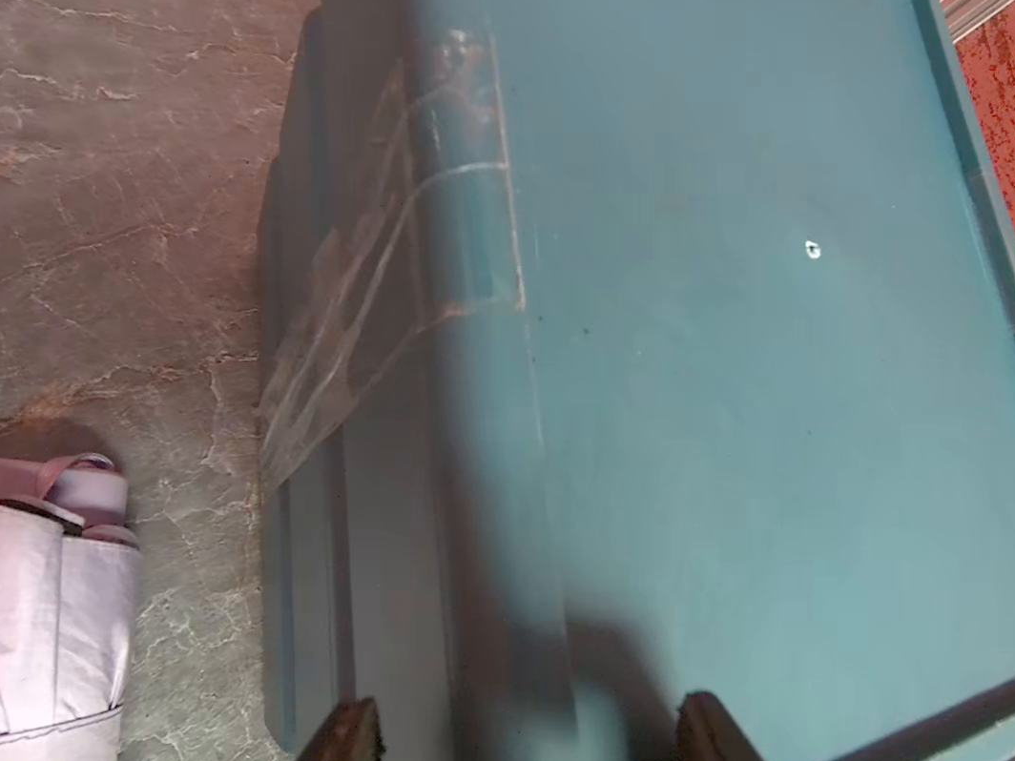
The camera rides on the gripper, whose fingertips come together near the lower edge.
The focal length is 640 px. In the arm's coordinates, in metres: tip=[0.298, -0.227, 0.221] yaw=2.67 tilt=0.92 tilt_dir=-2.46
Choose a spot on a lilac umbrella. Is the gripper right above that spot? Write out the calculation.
Lilac umbrella: at (8, 553)
Going straight down, the gripper lands at: (526, 728)
Gap right in the image ≈ -0.093 m
Gap up in the image ≈ 0.030 m
Image right, in the arm's axes = (cos(yaw), sin(yaw)) = (cos(2.67), sin(2.67)) = (-0.891, 0.454)
Image up, in the arm's axes = (-sin(yaw), cos(yaw)) = (-0.454, -0.891)
Move = gap right × image right + gap up × image up = -0.093 × (-0.891, 0.454) + 0.030 × (-0.454, -0.891) = (0.069, -0.069) m
Target = tip + move = (0.298, -0.227) + (0.069, -0.069) = (0.367, -0.296) m
Length of the move = √(0.069² + (-0.069)²) = 0.098 m
Lined up (within 0.02 m)? 0.098 ≥ 0.02, so no
